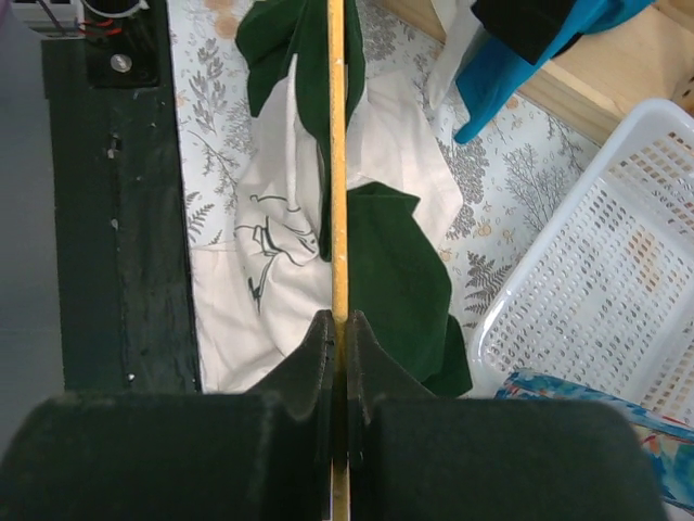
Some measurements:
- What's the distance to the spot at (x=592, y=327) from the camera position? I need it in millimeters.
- Approximately 485 mm
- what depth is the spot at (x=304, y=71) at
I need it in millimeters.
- Approximately 290 mm
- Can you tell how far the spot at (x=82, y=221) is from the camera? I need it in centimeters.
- Approximately 41.8 cm
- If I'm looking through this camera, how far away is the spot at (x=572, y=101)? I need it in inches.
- Approximately 19.2 in
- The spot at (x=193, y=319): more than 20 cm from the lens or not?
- Yes
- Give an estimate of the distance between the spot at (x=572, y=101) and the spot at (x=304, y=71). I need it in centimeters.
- Approximately 35.4 cm
